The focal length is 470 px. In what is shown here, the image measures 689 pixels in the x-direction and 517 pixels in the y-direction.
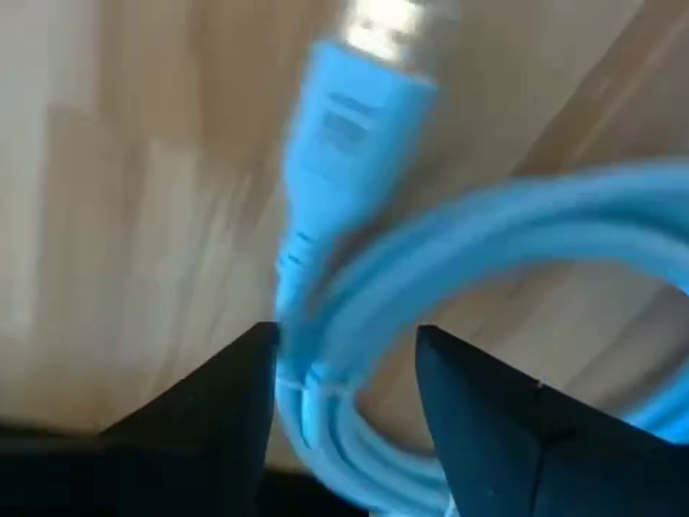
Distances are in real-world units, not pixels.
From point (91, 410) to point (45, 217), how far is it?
3.01 inches

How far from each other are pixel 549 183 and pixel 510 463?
56mm

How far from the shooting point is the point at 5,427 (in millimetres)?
142

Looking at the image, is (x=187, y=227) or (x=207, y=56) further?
(x=187, y=227)

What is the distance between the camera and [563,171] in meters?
0.101

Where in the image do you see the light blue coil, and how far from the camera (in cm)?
(530, 231), 10.0 cm

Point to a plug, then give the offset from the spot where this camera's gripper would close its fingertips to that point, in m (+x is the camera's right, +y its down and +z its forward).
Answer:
(336,131), offset (-0.002, -0.043, -0.027)

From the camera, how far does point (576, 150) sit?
9.8cm

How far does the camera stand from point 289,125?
87mm

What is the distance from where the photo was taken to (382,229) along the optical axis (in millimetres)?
106

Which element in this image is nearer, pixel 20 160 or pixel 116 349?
pixel 20 160

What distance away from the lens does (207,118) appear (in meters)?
0.084

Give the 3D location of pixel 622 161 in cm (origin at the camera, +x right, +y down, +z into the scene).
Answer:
(5.7, -2.0, 10.0)

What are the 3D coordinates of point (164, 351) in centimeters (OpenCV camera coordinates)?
(-5.1, 2.6, 12.6)

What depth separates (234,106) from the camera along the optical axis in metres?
0.084

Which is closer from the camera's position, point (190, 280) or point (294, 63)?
point (294, 63)

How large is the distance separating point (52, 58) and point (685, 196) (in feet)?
0.402

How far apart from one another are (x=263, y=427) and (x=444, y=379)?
0.119 ft

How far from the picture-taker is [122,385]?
134 millimetres
